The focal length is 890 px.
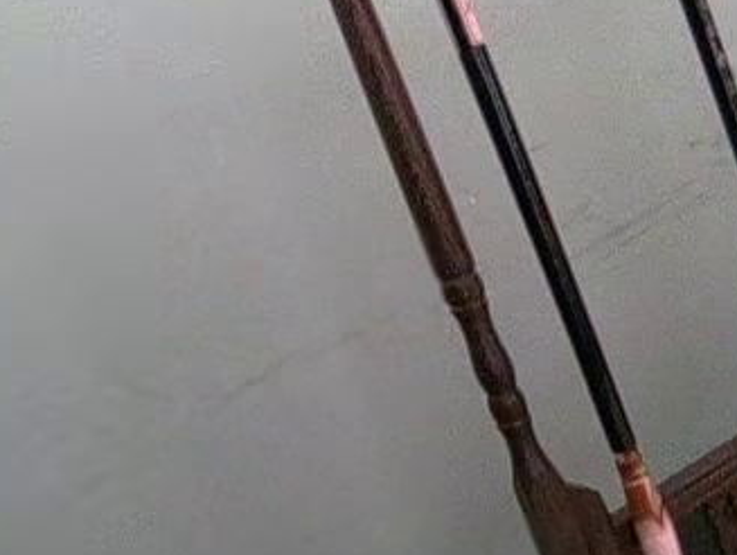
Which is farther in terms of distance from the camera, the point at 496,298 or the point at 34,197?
the point at 496,298

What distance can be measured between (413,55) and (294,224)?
0.318 feet

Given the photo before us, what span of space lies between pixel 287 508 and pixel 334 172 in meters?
0.159

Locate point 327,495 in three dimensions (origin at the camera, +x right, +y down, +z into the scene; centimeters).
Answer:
(-1.9, 10.5, 42.6)

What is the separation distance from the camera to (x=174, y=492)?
0.408 m

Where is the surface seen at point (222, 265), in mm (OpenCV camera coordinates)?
(-65, -5, 405)

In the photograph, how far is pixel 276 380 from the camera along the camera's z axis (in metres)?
0.416

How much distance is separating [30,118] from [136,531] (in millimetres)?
184

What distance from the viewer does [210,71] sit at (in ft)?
1.302

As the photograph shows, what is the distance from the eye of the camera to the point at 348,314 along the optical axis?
1.385 feet

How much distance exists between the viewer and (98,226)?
1.280ft

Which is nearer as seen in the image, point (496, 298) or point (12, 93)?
point (12, 93)

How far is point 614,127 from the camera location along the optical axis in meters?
0.449

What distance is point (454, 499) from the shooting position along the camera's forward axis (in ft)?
1.452

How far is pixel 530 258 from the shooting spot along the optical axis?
44.3 cm

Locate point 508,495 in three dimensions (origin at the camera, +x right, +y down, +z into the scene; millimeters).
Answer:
(72, 113, 451)

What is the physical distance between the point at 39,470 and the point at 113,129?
14.9cm

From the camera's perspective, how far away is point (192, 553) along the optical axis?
1.352 ft

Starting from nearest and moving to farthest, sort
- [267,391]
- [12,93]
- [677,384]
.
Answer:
[12,93] → [267,391] → [677,384]

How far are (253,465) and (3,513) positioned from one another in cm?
10.7

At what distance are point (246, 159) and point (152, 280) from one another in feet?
0.222

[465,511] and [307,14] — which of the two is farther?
[465,511]

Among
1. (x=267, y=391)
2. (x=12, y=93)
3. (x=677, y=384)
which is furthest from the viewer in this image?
(x=677, y=384)
